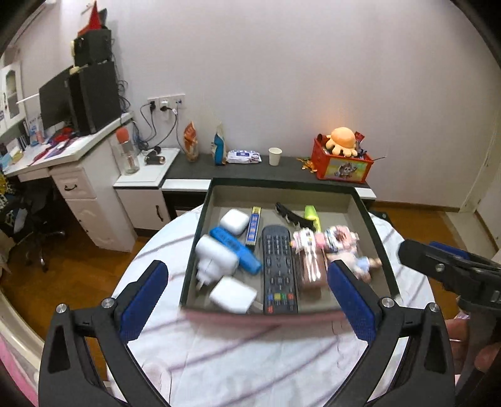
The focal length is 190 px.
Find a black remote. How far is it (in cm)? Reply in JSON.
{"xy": [281, 300], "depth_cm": 22.7}
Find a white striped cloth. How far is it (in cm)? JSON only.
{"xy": [195, 363], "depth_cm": 16.9}
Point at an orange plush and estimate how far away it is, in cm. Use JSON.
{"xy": [341, 139], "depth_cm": 89.6}
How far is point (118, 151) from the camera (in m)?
0.84
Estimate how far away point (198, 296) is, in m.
0.23
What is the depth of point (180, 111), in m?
0.99
